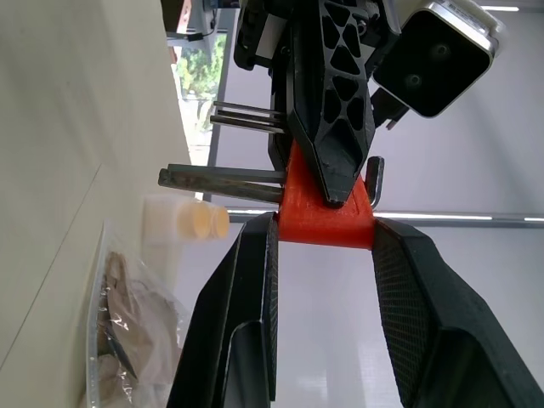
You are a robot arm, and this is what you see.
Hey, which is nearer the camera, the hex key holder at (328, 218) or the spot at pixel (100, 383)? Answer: hex key holder at (328, 218)
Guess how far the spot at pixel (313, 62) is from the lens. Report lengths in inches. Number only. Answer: 4.1
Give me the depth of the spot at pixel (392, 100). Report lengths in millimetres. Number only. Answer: 186
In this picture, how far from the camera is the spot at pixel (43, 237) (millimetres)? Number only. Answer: 260
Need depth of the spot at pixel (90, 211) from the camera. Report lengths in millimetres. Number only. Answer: 329
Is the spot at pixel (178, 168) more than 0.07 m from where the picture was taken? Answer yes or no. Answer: yes
